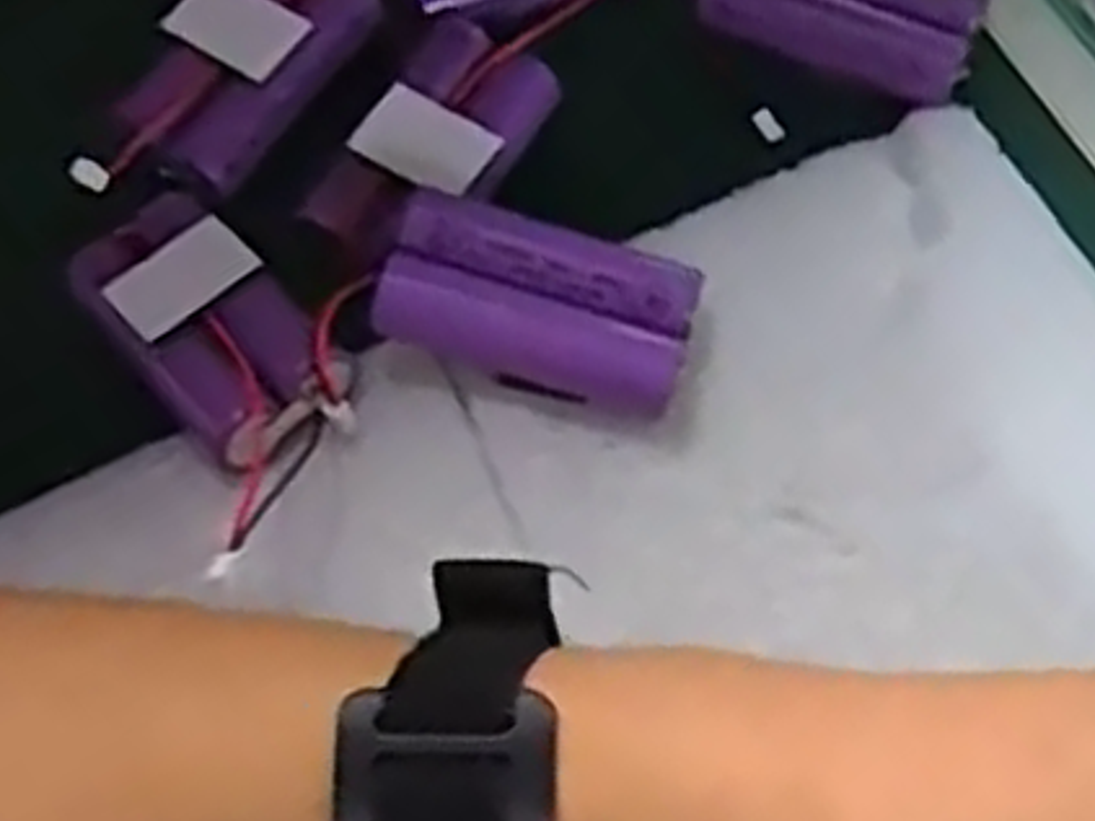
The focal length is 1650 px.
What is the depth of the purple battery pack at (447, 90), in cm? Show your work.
Endpoints: (512, 47), (352, 267)
Actual size ≈ 6.2 cm
Size in pixels = √((512 − 352)² + (267 − 47)²) = 272 px
Depth = focal length × actual size / size in pixels = 1650 × 6.2 / 272 = 37.6 cm
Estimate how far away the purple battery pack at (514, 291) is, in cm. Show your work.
Endpoints: (380, 264), (687, 356)
Actual size ≈ 6.9 cm
Size in pixels = √((687 − 380)² + (356 − 264)²) = 320 px
Depth = focal length × actual size / size in pixels = 1650 × 6.9 / 320 = 35.6 cm
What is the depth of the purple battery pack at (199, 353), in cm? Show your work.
Endpoints: (120, 225), (294, 430)
Actual size ≈ 5.8 cm
Size in pixels = √((294 − 120)² + (430 − 225)²) = 269 px
Depth = focal length × actual size / size in pixels = 1650 × 5.8 / 269 = 35.6 cm
